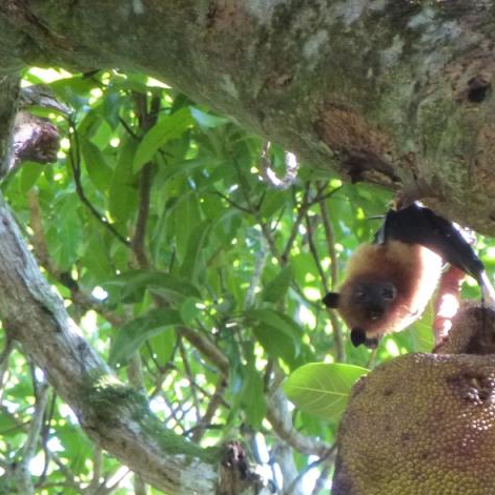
Seen from the camera, the jackfruit seen at x=446, y=462 lies at a depth of 184 cm.
In camera coordinates, the fruit bat has a depth of 209 cm.
The range from the camera to the spot at x=256, y=40 is 176 cm.
The z-distance from the camera to the spot at x=313, y=41 is 174 cm.
